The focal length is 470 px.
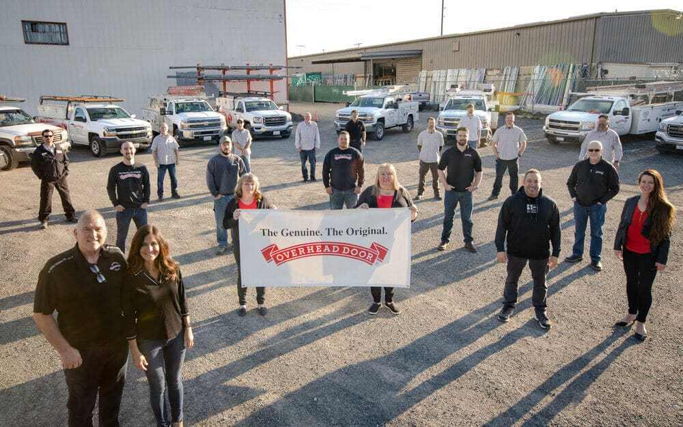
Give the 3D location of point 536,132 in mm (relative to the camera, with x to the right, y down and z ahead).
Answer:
(9824, -4060, 23578)

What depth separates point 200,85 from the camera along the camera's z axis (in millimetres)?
30500

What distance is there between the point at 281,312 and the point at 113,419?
2622mm

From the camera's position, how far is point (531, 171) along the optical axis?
18.2 feet

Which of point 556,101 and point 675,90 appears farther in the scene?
point 556,101

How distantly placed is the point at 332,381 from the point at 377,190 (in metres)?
2.38

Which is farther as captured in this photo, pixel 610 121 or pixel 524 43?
pixel 524 43

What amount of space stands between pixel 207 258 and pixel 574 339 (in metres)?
5.61

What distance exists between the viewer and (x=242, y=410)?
4.28 m

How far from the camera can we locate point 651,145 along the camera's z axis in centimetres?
1933

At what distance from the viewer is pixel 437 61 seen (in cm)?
4259

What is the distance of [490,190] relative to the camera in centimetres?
1242

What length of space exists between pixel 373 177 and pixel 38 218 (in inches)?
340

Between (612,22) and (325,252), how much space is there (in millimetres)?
31637

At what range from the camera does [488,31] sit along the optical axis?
121 ft

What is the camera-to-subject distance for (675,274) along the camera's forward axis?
7086 mm

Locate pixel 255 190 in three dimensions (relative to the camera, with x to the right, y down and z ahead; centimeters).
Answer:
(-105, -27, 570)

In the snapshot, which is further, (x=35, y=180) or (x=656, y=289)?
(x=35, y=180)

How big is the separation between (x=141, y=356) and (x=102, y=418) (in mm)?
622

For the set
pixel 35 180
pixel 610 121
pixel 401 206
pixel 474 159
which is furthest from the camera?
pixel 610 121

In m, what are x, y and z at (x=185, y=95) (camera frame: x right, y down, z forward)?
(-7.48, -5.63, 22.44)

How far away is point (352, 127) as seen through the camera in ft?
46.2

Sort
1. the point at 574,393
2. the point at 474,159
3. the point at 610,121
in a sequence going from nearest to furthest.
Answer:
the point at 574,393
the point at 474,159
the point at 610,121
